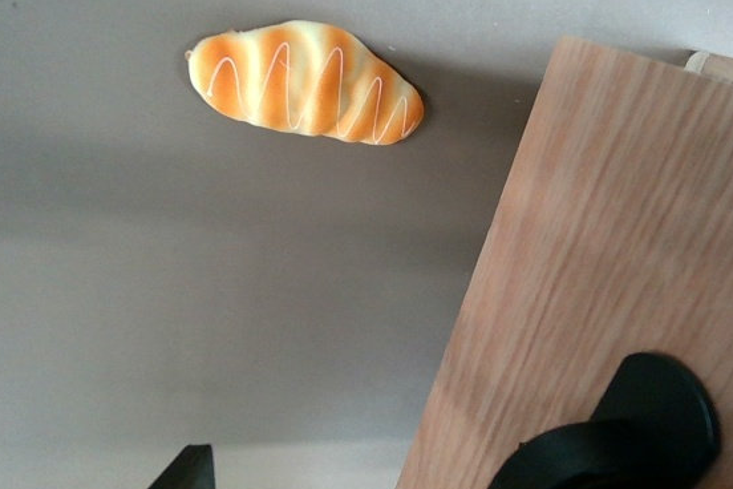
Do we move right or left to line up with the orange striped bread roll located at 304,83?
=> left
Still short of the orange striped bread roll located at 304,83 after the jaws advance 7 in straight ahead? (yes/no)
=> no
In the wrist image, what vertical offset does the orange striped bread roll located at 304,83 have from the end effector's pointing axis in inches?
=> up 5.0
